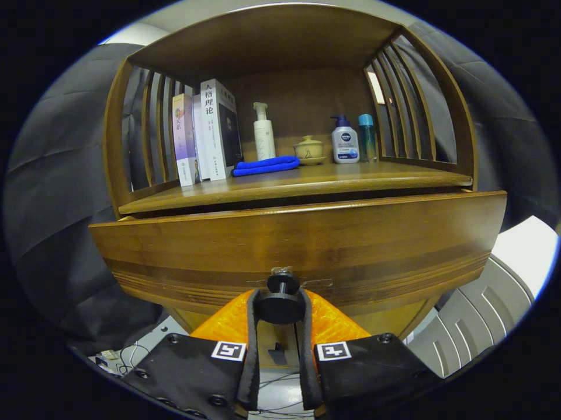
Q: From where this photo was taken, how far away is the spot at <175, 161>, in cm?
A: It's roughly 37.4cm from the lens.
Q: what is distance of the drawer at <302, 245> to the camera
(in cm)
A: Close to 14.6cm.
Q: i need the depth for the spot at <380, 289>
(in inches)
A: About 5.8in from the camera.
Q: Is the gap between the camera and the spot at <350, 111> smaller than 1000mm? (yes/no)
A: Yes.
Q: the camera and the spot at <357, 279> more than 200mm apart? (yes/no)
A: No.
